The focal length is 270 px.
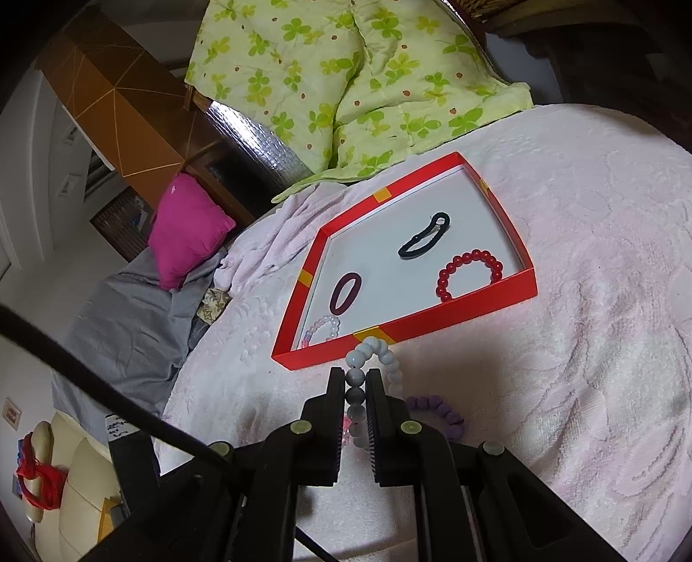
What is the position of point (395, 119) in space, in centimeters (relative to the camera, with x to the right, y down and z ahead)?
(13.7, -46.7, 65.7)

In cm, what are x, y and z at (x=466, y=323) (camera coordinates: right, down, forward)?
(9.4, 3.2, 19.2)

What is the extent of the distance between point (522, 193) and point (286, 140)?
85.8 cm

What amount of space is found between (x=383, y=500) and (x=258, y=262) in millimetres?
632

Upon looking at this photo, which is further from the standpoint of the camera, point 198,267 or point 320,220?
point 198,267

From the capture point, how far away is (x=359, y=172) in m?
0.67

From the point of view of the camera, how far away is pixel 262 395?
303 millimetres

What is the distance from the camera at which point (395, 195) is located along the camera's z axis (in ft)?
1.33

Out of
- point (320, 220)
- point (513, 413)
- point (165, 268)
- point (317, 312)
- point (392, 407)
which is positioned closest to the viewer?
point (392, 407)

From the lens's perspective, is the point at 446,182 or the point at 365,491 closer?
the point at 365,491

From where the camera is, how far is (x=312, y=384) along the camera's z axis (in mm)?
259

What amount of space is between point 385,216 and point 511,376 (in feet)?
0.99

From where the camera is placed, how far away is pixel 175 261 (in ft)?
2.69

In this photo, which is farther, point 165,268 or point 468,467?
point 165,268

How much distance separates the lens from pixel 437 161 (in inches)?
14.03

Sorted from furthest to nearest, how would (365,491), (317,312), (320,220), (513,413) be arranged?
(320,220) → (317,312) → (365,491) → (513,413)

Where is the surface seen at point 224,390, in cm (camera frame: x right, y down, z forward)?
(-19.8, 17.2, 37.4)

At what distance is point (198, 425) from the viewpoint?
0.36 meters

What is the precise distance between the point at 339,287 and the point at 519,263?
0.21 meters

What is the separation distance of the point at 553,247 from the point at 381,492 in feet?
0.78

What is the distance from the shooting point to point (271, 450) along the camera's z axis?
62 millimetres

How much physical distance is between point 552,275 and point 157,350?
0.96 meters

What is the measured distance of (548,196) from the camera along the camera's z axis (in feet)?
0.71
